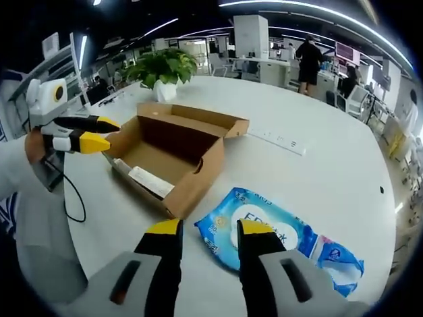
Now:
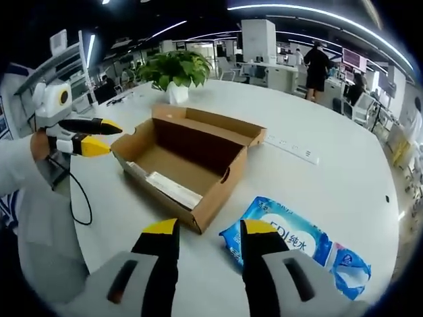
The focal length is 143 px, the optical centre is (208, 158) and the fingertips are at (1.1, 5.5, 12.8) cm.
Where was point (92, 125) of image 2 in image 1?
[88, 122]
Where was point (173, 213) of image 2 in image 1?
[151, 204]
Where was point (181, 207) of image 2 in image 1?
[155, 197]
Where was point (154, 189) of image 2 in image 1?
[134, 182]
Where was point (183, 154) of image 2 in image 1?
[167, 149]
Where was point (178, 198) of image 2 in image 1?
[154, 189]
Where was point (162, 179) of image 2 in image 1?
[142, 173]
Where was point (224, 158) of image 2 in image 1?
[203, 151]
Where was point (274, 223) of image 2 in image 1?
[251, 214]
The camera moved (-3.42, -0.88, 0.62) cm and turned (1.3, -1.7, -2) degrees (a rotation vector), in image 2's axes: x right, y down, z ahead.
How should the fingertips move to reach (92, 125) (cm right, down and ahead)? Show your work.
Match in image 1: (88, 122)
Lens distortion: too large to triangulate
Depth by eye ≈ 19.4 cm
Right of the camera ≈ -21.8 cm
Down from the camera ≈ -6.2 cm
From the fingertips = (right, down, depth) - fingertips = (-21.8, -6.2, 19.4) - (1.1, 5.5, 12.8) = (-22.9, -11.7, 6.6) cm
Between the fingers? no
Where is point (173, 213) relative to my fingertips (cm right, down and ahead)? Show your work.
Match in image 1: (151, 204)
Lens distortion: too large to triangulate
Depth by eye ≈ 24.9 cm
Right of the camera ≈ -6.8 cm
Down from the camera ≈ 10.4 cm
From the fingertips = (right, down, depth) - fingertips = (-6.8, 10.4, 24.9) - (1.1, 5.5, 12.8) = (-7.9, 4.9, 12.1) cm
Between the fingers? no
